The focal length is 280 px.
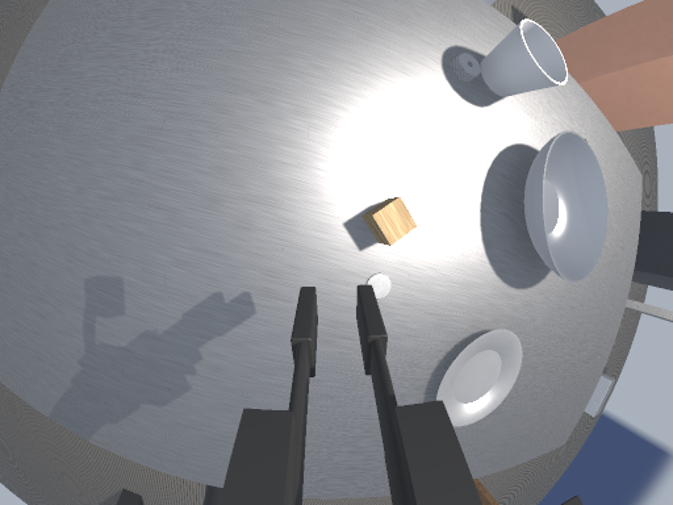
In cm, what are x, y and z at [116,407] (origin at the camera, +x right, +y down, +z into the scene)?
(-26.9, 18.9, 22.3)

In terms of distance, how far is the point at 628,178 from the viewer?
38.2 cm

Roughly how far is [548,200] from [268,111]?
14.78 inches

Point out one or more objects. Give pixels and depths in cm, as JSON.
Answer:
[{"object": "cube", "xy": [389, 221], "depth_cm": 23.0}, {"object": "bowl", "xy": [567, 207], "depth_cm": 30.9}, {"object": "coin", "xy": [380, 284], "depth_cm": 26.6}, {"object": "gear", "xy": [465, 67], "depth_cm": 24.3}, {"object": "plate", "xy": [481, 376], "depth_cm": 31.2}, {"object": "cup", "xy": [519, 66], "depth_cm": 20.3}]

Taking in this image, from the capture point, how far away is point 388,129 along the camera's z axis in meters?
0.25

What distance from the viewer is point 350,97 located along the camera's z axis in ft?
0.79

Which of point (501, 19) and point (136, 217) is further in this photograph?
point (501, 19)

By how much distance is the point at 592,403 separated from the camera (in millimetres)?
1329

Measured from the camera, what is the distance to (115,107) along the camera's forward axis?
19.1 cm

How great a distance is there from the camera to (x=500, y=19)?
0.871 ft

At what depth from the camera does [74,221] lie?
195 mm

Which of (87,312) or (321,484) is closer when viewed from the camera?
(87,312)

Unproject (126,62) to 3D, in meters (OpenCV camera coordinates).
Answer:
(-0.226, -0.205, 0.185)

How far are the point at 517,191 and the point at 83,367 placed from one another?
58.1cm

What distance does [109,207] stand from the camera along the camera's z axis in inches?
8.06

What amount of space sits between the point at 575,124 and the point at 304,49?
0.46 metres

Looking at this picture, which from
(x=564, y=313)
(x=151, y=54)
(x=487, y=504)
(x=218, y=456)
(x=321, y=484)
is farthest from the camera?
(x=487, y=504)

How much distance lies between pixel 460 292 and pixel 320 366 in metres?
0.17
